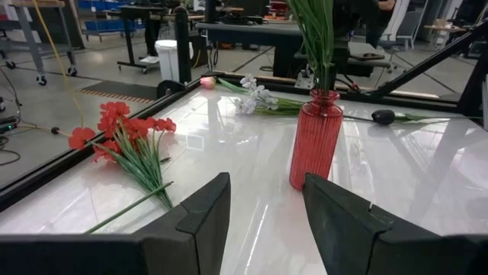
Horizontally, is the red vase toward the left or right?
Right
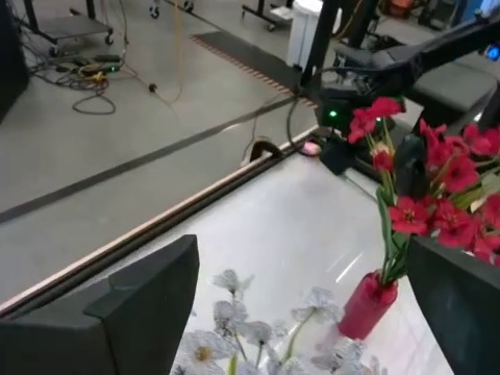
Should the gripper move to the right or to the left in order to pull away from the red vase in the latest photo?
Left
